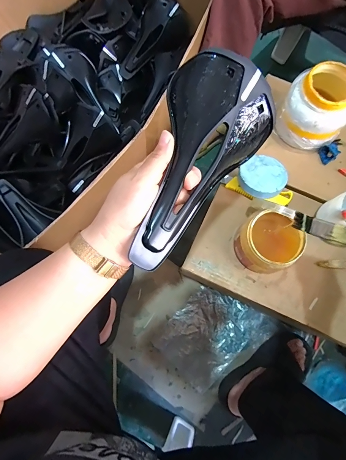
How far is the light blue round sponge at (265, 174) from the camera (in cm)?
55.2
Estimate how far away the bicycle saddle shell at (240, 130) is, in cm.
29.5
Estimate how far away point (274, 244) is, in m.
0.45
